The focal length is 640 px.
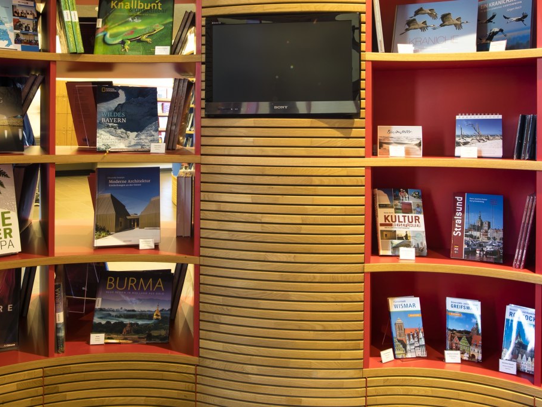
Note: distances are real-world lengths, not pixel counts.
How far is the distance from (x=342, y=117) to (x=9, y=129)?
5.09ft

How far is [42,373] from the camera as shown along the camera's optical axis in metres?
3.05

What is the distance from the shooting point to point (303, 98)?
290 centimetres

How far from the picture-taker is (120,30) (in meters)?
3.08

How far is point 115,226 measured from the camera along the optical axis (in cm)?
320

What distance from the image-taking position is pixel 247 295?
305 cm

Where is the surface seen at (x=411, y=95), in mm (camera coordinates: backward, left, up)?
(-3374, -730, 562)

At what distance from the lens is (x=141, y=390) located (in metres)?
3.18

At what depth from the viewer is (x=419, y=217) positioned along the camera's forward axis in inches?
128

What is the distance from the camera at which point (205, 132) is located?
3.03 metres

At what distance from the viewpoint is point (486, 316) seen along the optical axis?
3410 mm

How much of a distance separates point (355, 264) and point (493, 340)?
972 mm

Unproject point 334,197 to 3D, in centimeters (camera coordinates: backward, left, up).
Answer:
(-296, -29, 3)

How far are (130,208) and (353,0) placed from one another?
1.46 metres

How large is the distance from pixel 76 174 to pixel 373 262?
183cm

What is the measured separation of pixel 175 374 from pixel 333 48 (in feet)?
5.65

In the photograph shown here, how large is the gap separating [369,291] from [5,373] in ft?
5.68

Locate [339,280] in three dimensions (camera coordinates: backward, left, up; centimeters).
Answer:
(-301, -32, -36)
